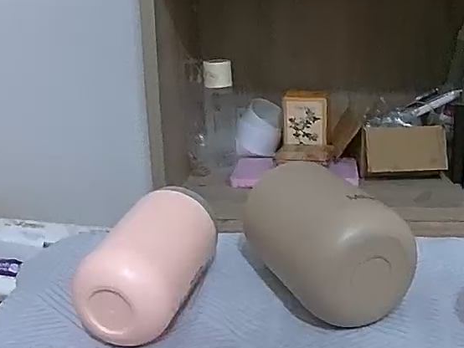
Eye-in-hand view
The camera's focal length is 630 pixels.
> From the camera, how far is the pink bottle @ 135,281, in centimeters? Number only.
33.0
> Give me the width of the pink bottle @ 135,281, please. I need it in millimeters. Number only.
58
